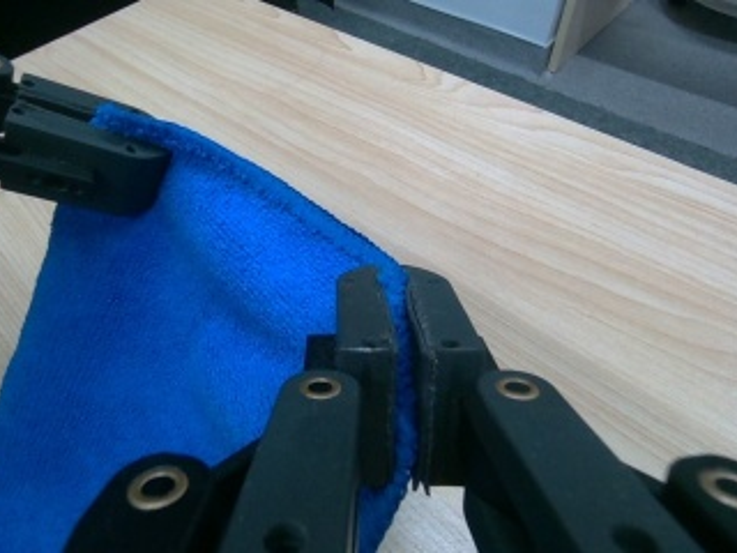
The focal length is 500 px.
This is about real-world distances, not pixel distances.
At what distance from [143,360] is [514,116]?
0.280 meters

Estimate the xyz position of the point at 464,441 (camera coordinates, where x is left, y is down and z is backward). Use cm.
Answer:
(-1.4, 2.5, -7.6)

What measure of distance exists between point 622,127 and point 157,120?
1.325 meters

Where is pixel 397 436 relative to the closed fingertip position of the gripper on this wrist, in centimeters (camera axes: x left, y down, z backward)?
(-0.1, 2.0, 3.1)

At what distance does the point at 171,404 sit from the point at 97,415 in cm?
3.6

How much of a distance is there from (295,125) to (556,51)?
1243mm

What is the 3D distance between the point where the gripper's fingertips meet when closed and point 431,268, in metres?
0.150

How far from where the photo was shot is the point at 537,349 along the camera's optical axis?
9.09 inches

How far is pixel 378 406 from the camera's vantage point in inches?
3.01

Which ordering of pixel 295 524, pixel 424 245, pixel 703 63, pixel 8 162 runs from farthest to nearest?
pixel 703 63, pixel 424 245, pixel 8 162, pixel 295 524

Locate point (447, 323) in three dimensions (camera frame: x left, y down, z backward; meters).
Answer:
(-0.013, 0.008, -0.084)

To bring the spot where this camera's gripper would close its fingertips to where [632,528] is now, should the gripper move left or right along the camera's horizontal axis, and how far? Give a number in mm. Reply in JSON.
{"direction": "right", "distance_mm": 21}

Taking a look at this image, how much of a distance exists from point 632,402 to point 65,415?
21.9 centimetres

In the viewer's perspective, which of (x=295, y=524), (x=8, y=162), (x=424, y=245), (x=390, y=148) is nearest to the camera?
(x=295, y=524)

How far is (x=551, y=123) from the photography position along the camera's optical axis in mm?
330

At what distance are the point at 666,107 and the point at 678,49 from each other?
287mm

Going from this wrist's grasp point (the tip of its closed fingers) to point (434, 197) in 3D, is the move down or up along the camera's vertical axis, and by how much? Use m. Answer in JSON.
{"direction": "up", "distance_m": 0.052}

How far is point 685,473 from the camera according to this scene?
56 millimetres

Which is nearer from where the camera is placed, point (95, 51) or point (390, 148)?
point (390, 148)

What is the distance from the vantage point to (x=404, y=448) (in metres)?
0.082

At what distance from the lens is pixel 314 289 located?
0.104 m

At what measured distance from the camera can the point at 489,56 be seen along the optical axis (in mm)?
1438

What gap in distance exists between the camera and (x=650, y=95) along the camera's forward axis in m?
1.306

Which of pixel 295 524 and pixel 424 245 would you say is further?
pixel 424 245

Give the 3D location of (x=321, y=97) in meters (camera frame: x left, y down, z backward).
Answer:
(0.034, -0.126, -0.351)

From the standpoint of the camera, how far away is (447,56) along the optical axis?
144.4cm

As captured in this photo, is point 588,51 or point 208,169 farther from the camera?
point 588,51
